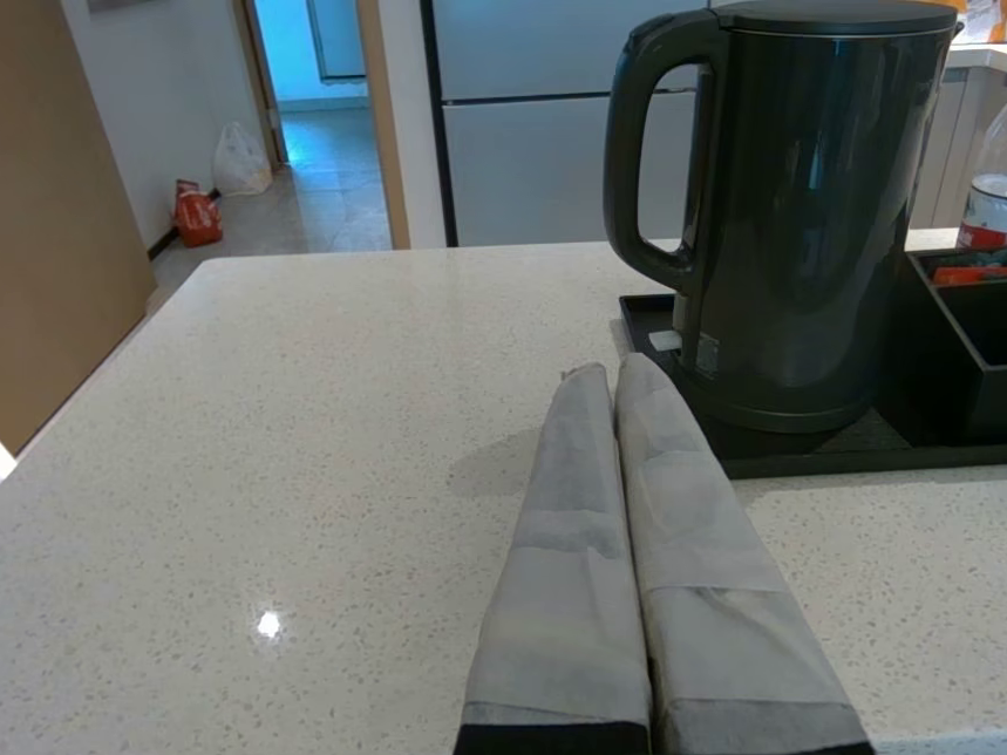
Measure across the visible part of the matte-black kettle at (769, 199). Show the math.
Real span ≈ 18.3 cm
Endpoints: (605, 162), (906, 230)
Span in pixels = √((906 - 605)² + (230 - 162)²) = 309 px
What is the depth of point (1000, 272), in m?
0.521
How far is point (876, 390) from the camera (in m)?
0.528
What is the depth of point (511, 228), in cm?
201.9
